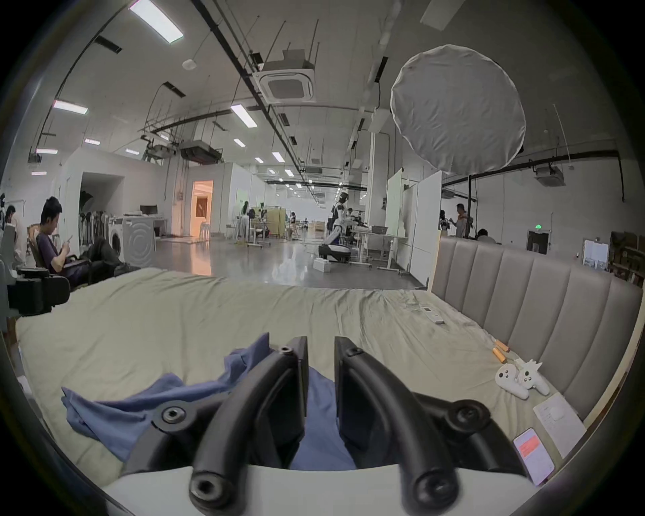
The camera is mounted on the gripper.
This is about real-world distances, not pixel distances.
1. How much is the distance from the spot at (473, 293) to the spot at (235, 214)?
24.7 feet
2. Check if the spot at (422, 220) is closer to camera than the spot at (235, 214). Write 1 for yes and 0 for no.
1
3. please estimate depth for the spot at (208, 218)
21.2 feet
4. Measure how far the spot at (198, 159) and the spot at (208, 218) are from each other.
7.8 feet
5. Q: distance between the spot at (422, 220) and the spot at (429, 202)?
1.2 feet
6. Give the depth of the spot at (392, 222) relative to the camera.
12.9 feet
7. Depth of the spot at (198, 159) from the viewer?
18.2 feet
